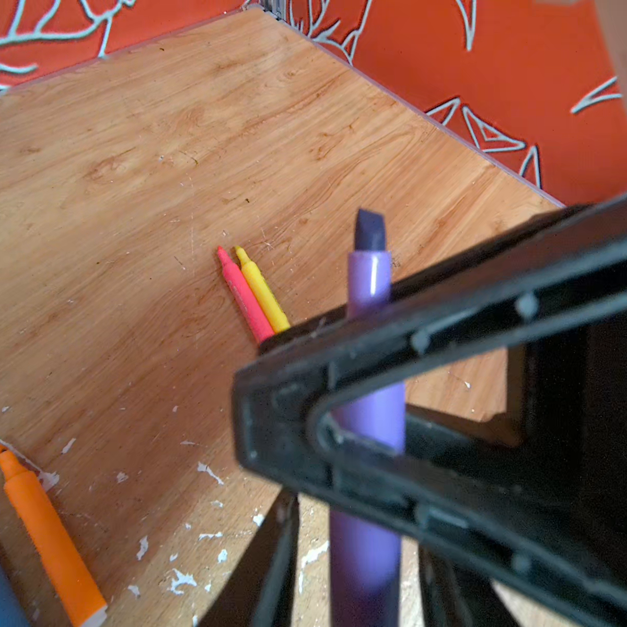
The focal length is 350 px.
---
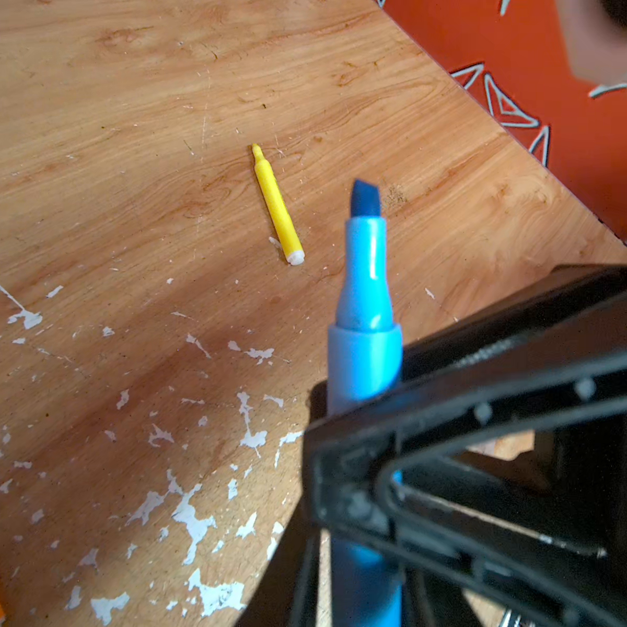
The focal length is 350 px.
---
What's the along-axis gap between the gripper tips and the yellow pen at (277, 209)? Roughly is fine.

About 241 mm, forward only.

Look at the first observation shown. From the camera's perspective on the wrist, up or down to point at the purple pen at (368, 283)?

Up.

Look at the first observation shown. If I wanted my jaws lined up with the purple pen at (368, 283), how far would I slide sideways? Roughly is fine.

Roughly 4 mm right.

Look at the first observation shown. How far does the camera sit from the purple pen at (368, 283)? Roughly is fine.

Around 69 mm.

